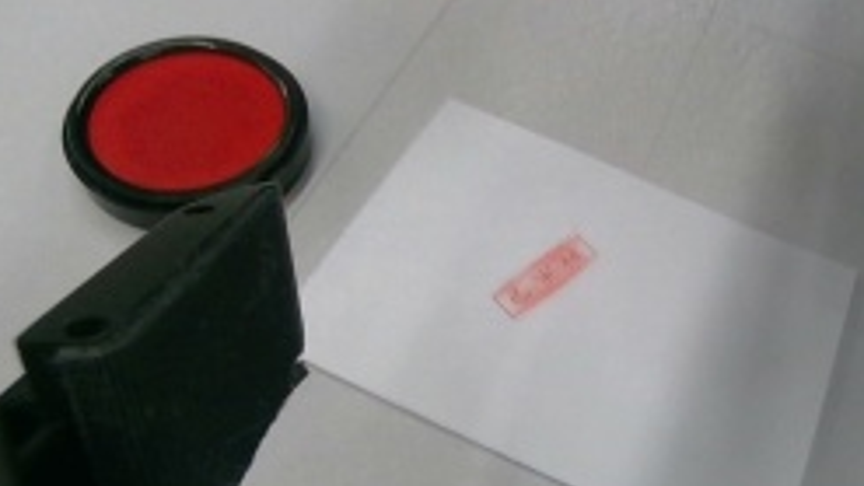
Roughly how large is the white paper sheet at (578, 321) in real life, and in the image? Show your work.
Actual size ~ 14.8 cm
Opposite edges: (355, 224), (816, 425)
Apparent size = sqrt((816 - 355)**2 + (425 - 224)**2) = 503 px
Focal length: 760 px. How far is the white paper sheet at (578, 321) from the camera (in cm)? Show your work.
Depth = focal length * actual size / apparent size = 760 * 14.8 / 503 = 22.4 cm
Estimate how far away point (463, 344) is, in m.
0.214
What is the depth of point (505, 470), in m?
0.198
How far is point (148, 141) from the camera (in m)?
0.221
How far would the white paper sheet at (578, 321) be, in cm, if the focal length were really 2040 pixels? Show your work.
Depth = focal length * actual size / apparent size = 2040 * 14.8 / 503 = 60.0 cm
